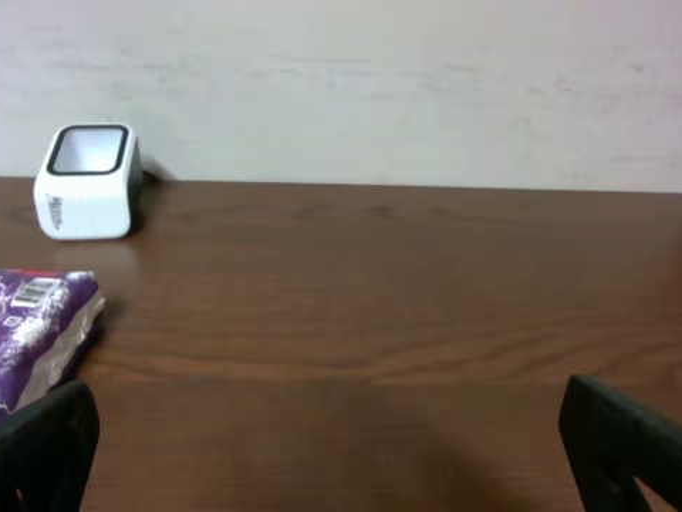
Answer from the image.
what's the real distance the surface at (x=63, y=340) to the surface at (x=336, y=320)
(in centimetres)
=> approx 19.5 centimeters
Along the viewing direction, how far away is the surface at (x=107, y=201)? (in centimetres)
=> 44.0 centimeters.
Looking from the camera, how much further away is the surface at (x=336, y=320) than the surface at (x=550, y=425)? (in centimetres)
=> Close to 7.6 centimeters.
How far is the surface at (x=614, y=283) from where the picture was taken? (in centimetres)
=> Around 44.3 centimeters.
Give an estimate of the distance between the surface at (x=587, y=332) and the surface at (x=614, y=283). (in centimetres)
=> Just about 9.3 centimeters.
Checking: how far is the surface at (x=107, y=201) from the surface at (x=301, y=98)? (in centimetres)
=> It's about 25.5 centimeters.
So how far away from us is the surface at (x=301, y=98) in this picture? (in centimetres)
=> The depth is 55.6 centimeters.
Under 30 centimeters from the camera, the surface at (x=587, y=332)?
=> No
